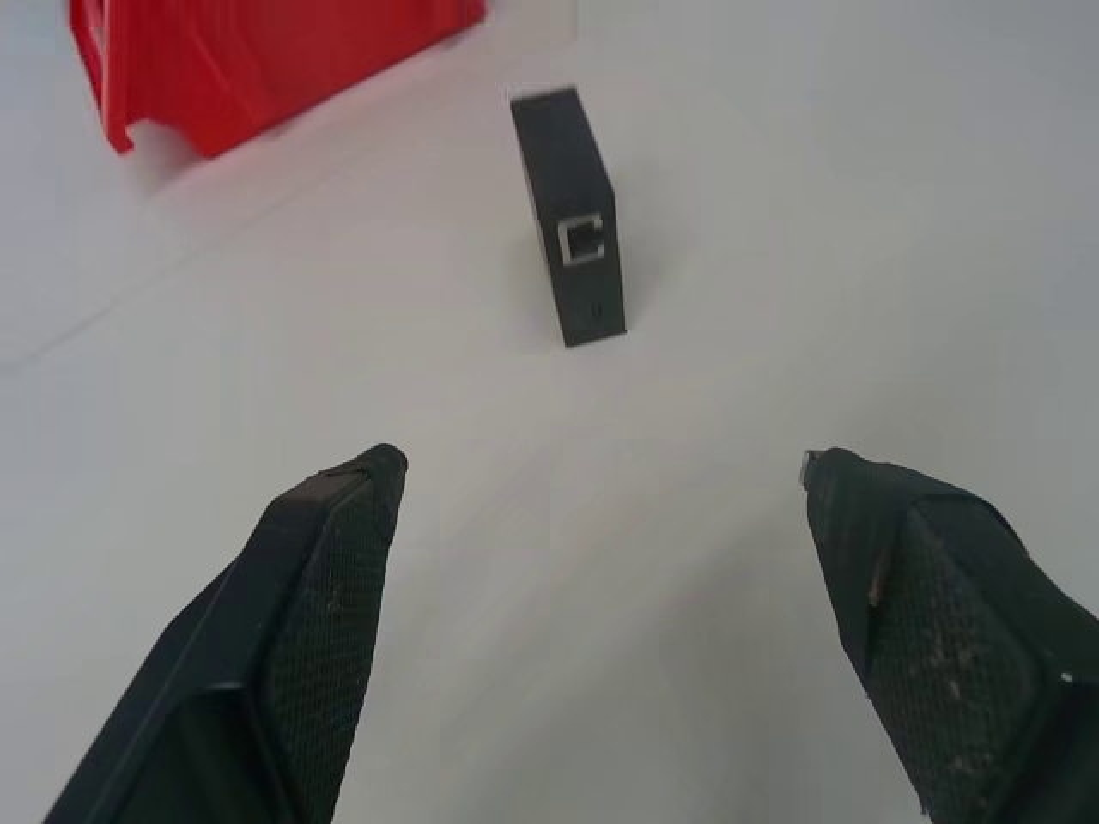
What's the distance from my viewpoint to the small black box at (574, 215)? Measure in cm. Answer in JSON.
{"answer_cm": 16.3}
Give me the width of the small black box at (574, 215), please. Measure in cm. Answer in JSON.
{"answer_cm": 1.9}
